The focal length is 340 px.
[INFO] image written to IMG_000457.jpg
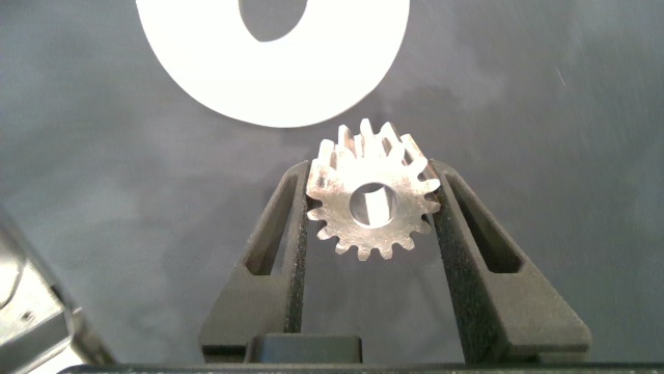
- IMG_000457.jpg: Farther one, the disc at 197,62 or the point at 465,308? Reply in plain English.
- As for the disc at 197,62 and the point at 465,308, the farther away is the disc at 197,62.
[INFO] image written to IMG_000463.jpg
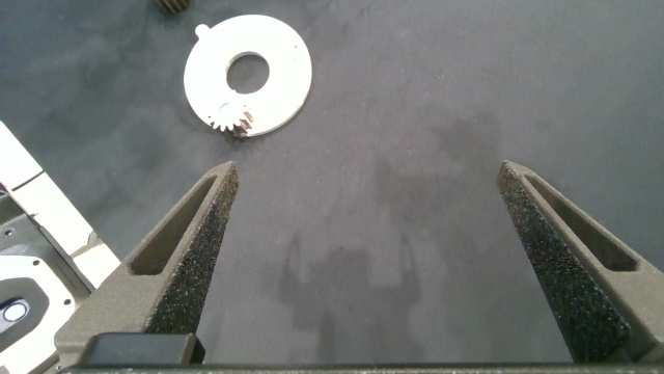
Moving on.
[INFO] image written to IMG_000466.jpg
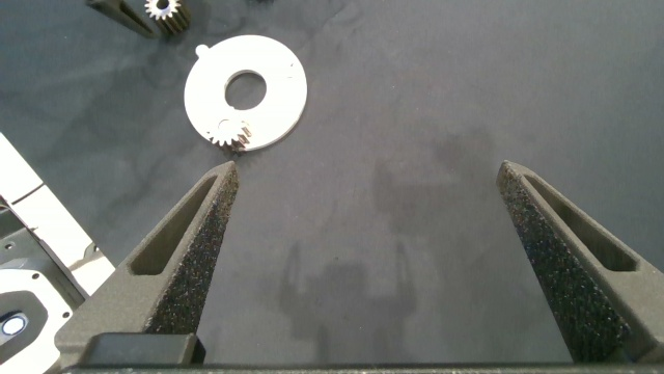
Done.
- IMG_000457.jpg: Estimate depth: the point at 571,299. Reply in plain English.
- Relative to the camera, the point at 571,299 sits at a depth of 0.215 metres.
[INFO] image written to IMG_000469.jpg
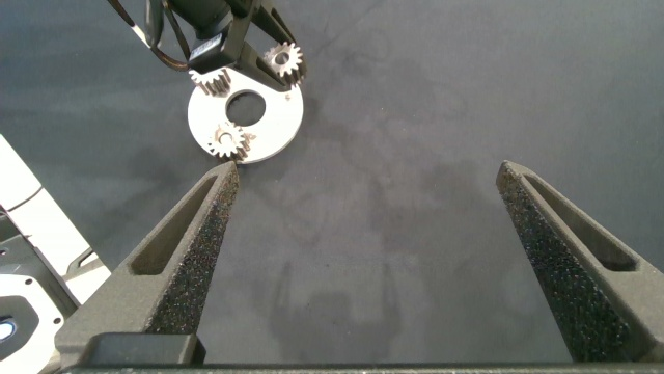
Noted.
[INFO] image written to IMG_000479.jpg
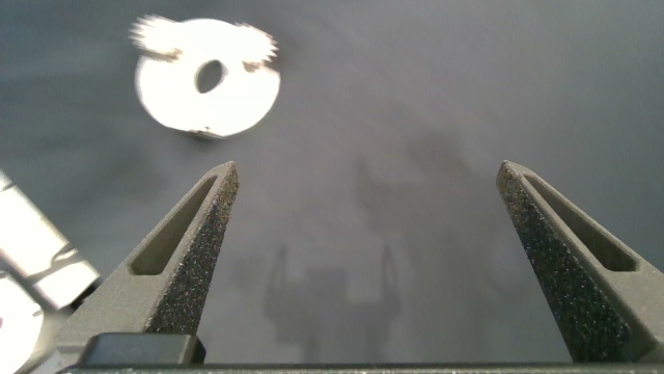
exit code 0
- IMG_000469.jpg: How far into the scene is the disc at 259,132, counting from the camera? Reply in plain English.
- Relative to the camera, the disc at 259,132 sits at a depth of 0.395 metres.
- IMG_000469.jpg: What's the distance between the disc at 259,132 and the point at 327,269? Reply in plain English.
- distance from the disc at 259,132 to the point at 327,269 is roughly 0.175 metres
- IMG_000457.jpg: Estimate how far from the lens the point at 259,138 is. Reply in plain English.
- From where the picture was taken, the point at 259,138 is about 0.206 metres away.
